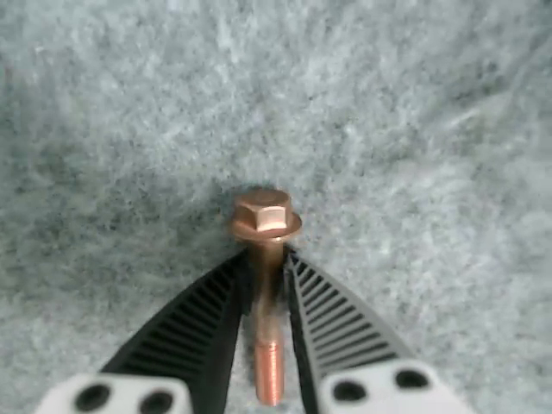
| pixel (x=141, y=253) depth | 119 millimeters |
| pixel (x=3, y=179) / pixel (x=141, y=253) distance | 45 millimeters |
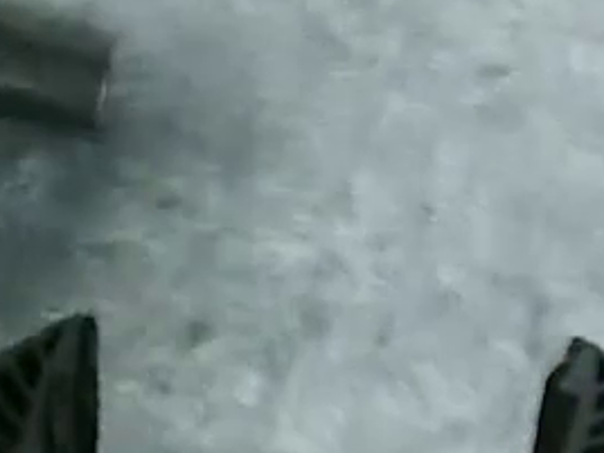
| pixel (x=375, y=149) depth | 203 millimeters |
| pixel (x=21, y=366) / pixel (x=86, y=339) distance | 9 millimeters |
